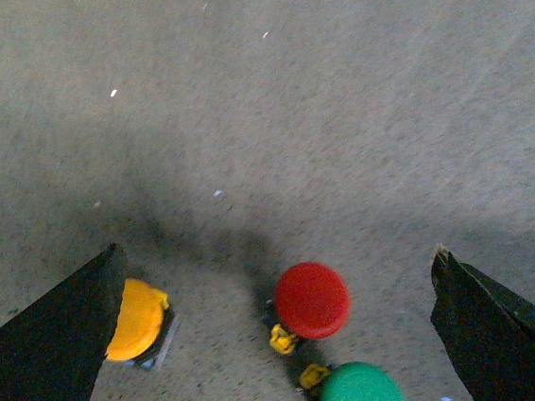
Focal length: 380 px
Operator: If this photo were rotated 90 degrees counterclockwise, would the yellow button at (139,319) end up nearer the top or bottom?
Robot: bottom
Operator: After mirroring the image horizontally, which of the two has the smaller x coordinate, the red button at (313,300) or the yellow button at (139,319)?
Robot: the red button
